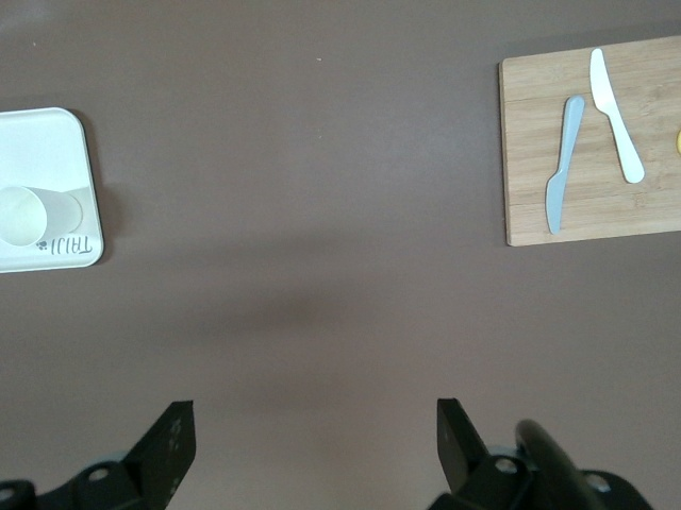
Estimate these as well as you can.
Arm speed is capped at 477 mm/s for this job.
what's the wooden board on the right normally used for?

Chopping or serving food

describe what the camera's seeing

A grey-brown surface with a white tray holding a white cup on the left, a wooden board with two knives on the right, and black gripper fingers at the bottom.

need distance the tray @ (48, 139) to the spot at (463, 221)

58.4 centimeters

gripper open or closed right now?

Open

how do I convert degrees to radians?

Multiply the degrees by pi and divide by 180.

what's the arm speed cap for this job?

477 mm/s

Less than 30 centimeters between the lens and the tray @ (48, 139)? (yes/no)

No

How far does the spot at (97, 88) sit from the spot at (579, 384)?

Around 79.4 centimeters, point to point.

